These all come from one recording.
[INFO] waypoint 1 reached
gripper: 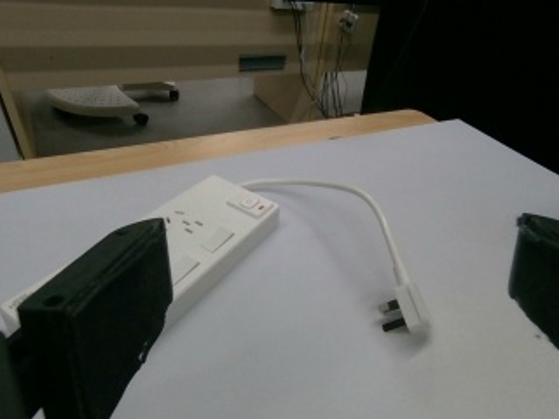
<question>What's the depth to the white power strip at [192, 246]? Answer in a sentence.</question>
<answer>The depth is 31.6 cm.</answer>
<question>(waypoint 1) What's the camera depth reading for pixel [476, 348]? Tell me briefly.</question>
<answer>29.3 cm from the camera.</answer>
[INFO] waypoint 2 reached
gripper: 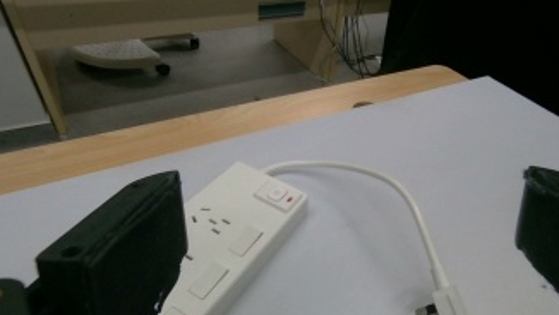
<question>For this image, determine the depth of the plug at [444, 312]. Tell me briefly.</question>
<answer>Roughly 25.5 cm.</answer>
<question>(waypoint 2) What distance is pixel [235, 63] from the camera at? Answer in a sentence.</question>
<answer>I'd estimate 188.7 cm.</answer>
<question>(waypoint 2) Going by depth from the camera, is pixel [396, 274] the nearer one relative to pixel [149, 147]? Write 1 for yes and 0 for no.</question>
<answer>1</answer>
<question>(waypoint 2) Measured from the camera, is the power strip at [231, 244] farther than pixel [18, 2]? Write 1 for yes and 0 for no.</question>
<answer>0</answer>
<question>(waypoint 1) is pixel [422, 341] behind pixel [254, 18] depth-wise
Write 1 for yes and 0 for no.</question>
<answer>0</answer>
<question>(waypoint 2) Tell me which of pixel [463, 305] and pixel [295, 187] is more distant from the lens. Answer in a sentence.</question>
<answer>Pixel [295, 187], it's more distant.</answer>
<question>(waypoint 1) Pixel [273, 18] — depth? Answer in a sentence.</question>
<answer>Its depth is about 145.9 cm.</answer>
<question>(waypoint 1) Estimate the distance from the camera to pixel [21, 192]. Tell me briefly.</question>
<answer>Looks like 38.4 cm.</answer>
